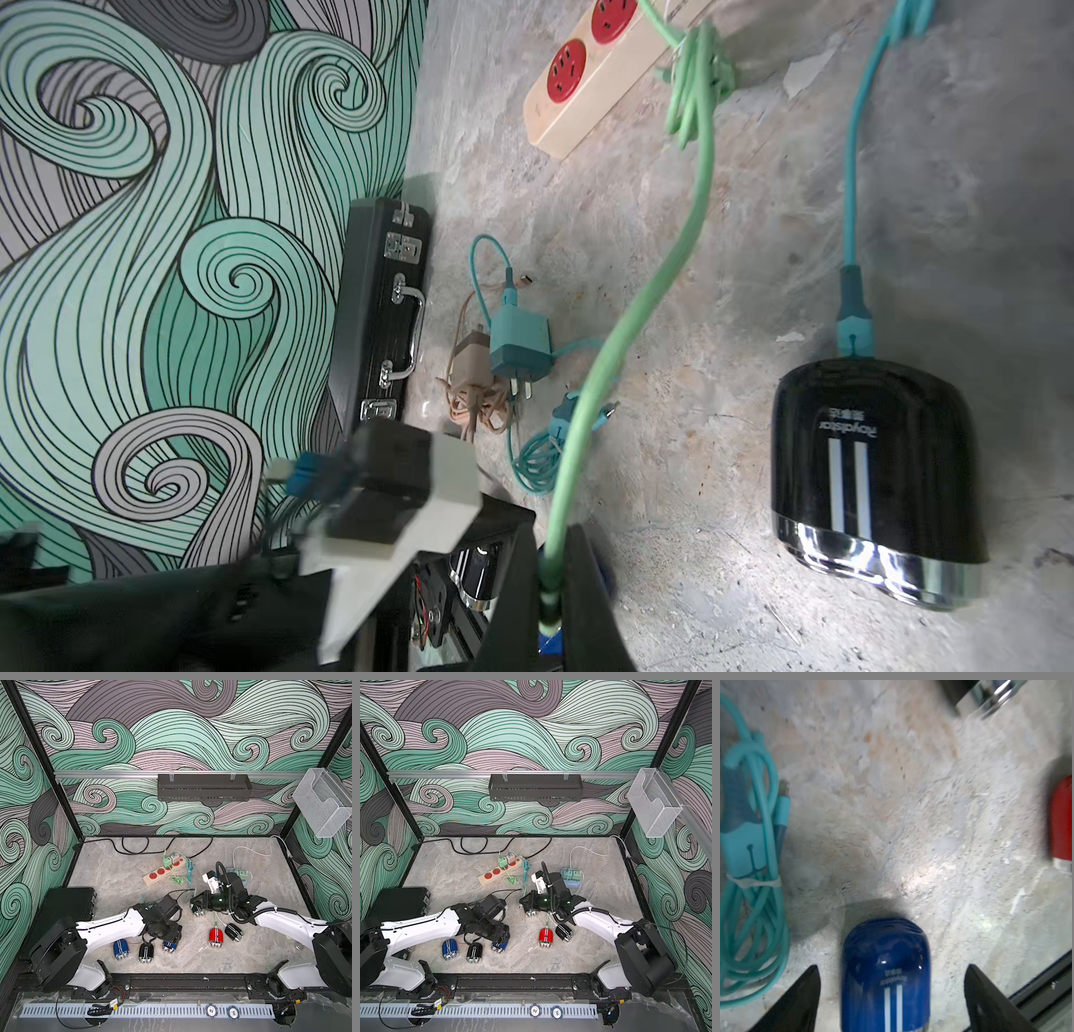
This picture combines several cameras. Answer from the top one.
(1) Which is at a greater distance from the camera, the power strip at (581, 87) or the teal lead at (853, 174)?
Solution: power strip
(2) How far is pixel (261, 436) to the power strip at (581, 87) in cm? No need to be exact.
Solution: 67
(3) the camera and pixel (877, 533) more than 30cm apart? True or false?
Solution: False.
(4) Is pixel (188, 462) nearer the camera than pixel (103, 44), or is it the reverse?
Solution: pixel (103, 44)
(5) Does the camera see pixel (261, 436) at a greater distance than pixel (888, 262)? True or false?
Solution: True.
